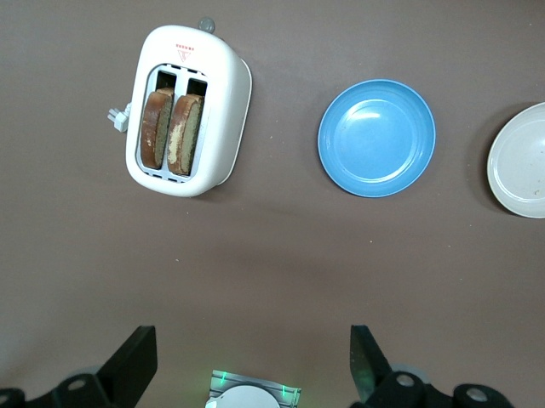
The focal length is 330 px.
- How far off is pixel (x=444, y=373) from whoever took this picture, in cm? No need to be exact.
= 68
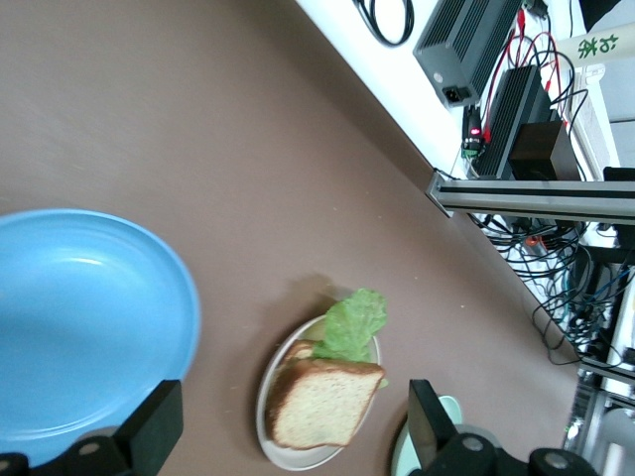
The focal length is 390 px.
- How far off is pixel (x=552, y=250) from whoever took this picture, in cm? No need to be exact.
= 99
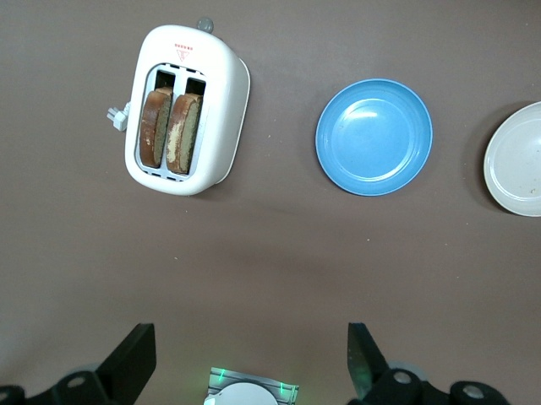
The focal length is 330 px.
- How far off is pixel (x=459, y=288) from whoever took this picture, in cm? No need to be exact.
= 64
